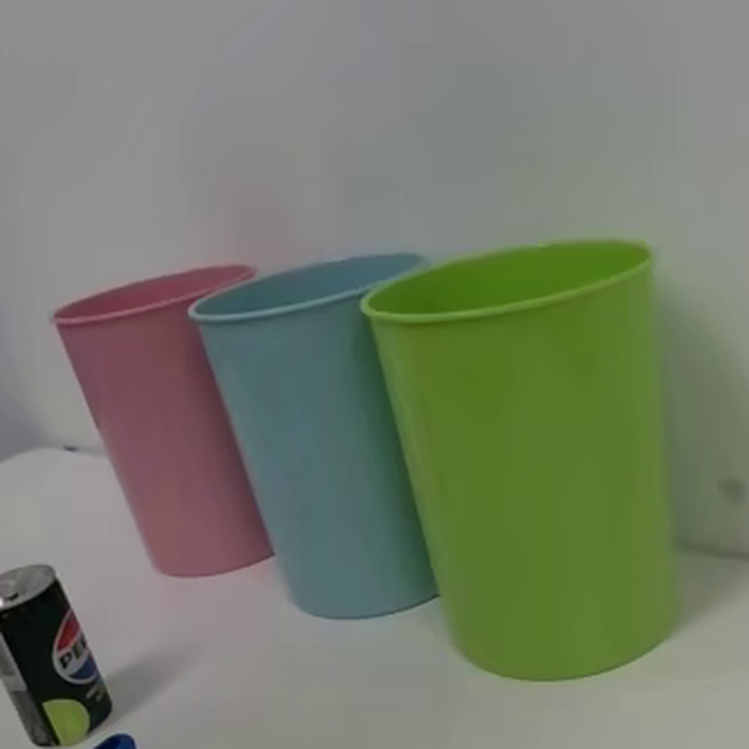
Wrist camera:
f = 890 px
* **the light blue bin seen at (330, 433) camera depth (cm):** 55.3
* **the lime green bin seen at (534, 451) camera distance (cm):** 45.0
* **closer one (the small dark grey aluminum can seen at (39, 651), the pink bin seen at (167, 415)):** small dark grey aluminum can
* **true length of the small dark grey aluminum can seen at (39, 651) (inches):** 4.4
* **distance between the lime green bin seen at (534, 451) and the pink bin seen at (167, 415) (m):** 0.333
